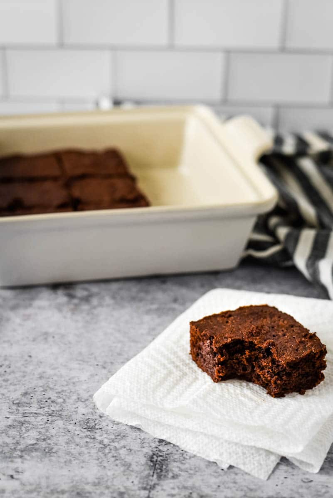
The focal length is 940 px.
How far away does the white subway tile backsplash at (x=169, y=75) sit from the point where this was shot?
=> 1277 mm
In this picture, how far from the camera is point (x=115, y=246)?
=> 918 mm
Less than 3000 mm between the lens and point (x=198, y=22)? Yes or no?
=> Yes
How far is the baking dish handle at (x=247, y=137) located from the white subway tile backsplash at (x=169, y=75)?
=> 257 mm
